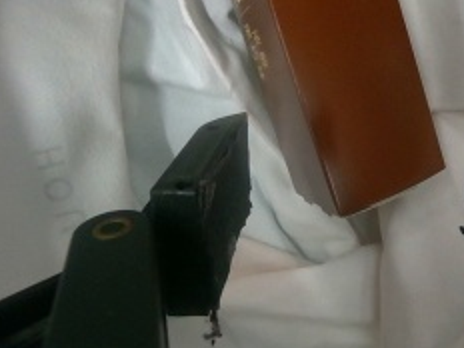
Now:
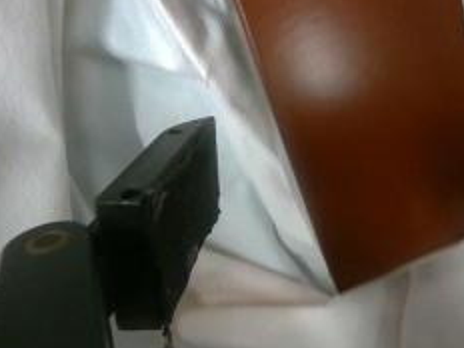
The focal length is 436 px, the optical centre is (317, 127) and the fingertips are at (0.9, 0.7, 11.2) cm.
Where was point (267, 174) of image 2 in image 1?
[271, 169]
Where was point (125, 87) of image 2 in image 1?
[157, 105]
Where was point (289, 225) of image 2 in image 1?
[288, 210]
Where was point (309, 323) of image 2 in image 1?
[305, 281]
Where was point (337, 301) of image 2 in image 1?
[325, 266]
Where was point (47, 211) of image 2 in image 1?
[114, 185]
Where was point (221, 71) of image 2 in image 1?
[240, 86]
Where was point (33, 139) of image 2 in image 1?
[104, 131]
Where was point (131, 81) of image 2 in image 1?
[162, 100]
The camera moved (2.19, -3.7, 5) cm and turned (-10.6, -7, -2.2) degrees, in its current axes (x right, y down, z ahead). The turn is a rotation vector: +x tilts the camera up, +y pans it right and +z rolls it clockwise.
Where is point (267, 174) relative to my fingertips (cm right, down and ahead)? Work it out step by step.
Same point in image 1: (271, 169)
Lens distortion: small
With the camera's turn undone = (271, 169) rotated by (10.6, 7, 2.2) degrees = (325, 87)
Parallax in y = 87 − 174 = -87 px
Pixels from centre = 87 − 127 = -40 px
Depth = (focal length × move down − pixels from centre × move ahead) ÷ parallax = (436 × (-3.7) − (-40) × 5) ÷ (-87) = (-1613.2 − (-200)) ÷ (-87) = -1413.2 ÷ (-87) = 16.2 cm
Right of the camera = (x − centre x) × depth ÷ focal length = (267 − 317) × 16.2 ÷ 436 = -1.9 cm
Down from the camera = (y − centre y) × depth ÷ focal length = (174 − 127) × 16.2 ÷ 436 = 1.7 cm
Offset = (right, down, depth) − fingertips = (-1.9, 1.7, 16.2) − (0.9, 0.7, 11.2) = (-2.8, 1.0, 5.0) cm
Between the fingers? no
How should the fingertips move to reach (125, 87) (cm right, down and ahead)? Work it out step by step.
Same point in image 1: (157, 105)
Lens distortion: small
With the camera's turn undone = (157, 105) rotated by (10.6, 7, 2.2) degrees = (214, 20)
Parallax in x = 214 − 125 = 89 px
Pixels from centre = 214 − 317 = -103 px
Depth = (focal length × move right − pixels from centre × move ahead) ÷ parallax = (436 × 2.19 − (-103) × 5) ÷ 89 = (954.84 − (-515)) ÷ 89 = 1469.84 ÷ 89 = 16.5 cm
Right of the camera = (x − centre x) × depth ÷ focal length = (125 − 317) × 16.5 ÷ 436 = -7.3 cm
Down from the camera = (y − centre y) × depth ÷ focal length = (87 − 127) × 16.5 ÷ 436 = -1.5 cm
Offset = (right, down, depth) − fingertips = (-7.3, -1.5, 16.5) − (0.9, 0.7, 11.2) = (-8.2, -2.2, 5.3) cm
Between the fingers? no
